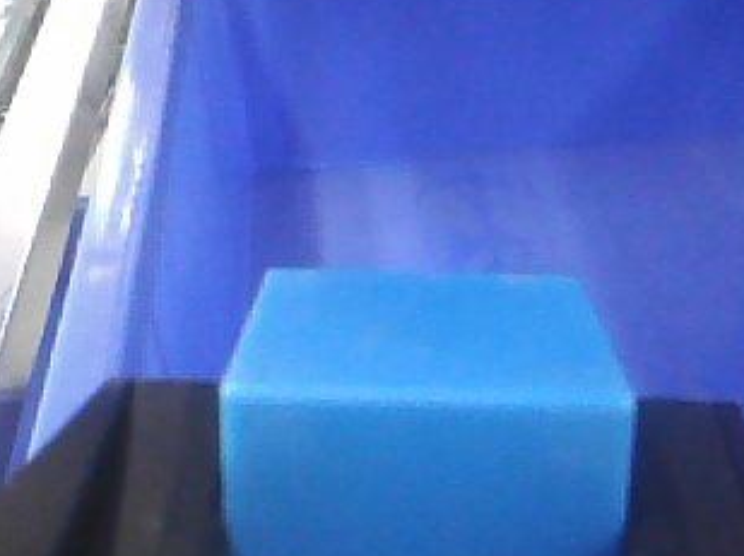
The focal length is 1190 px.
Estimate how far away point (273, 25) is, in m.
0.603
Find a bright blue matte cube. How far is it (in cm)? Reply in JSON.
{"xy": [432, 417], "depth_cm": 9.7}
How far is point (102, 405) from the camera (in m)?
0.108
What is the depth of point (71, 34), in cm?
78.6
